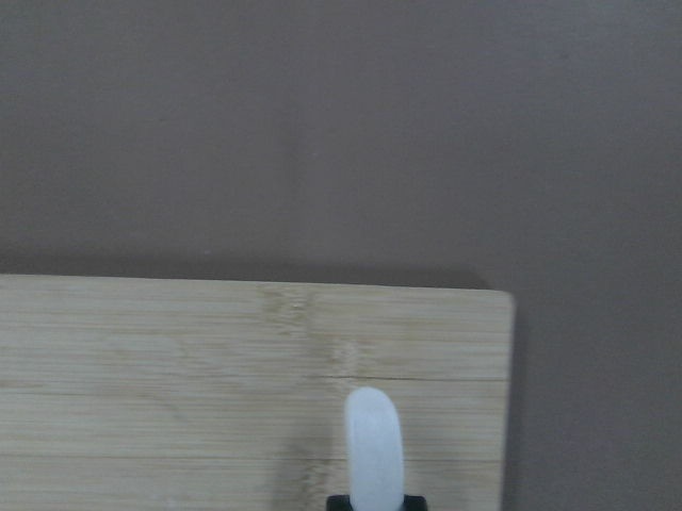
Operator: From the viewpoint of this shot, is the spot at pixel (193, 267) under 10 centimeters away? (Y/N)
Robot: N
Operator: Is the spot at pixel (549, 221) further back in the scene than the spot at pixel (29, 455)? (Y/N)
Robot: Y
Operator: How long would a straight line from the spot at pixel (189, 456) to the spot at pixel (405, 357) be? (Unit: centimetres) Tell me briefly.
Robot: About 8.7 centimeters, straight-line.
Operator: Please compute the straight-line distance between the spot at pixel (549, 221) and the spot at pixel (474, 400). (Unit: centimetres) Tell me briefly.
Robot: 8.0 centimeters
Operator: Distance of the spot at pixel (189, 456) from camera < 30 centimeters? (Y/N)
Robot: Y
